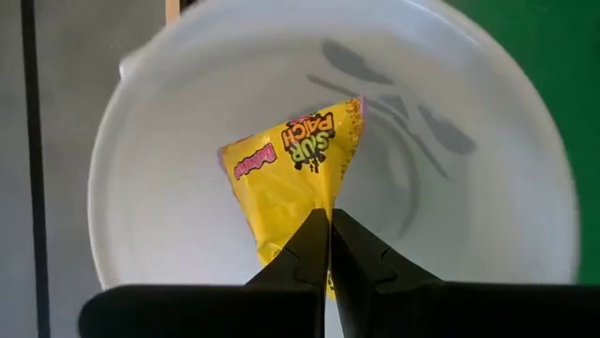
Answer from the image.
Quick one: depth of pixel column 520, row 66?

17.6 cm

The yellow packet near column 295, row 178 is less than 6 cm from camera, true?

no

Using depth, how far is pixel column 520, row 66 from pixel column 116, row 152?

21.3 cm

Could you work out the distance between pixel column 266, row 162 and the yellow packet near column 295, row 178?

1.3 cm

